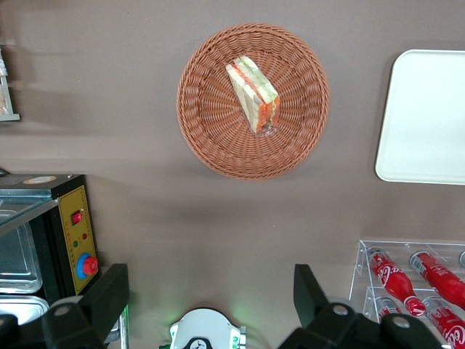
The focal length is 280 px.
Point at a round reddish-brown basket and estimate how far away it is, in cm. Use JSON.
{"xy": [211, 123], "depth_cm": 59.7}
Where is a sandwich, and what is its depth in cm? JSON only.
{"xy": [253, 94], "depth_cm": 48.4}
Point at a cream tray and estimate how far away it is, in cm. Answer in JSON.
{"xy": [429, 117], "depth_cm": 58.1}
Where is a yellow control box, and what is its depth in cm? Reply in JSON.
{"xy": [81, 233], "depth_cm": 63.8}
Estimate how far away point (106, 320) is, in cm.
12.2
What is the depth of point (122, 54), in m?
0.58
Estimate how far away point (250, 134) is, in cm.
59.1
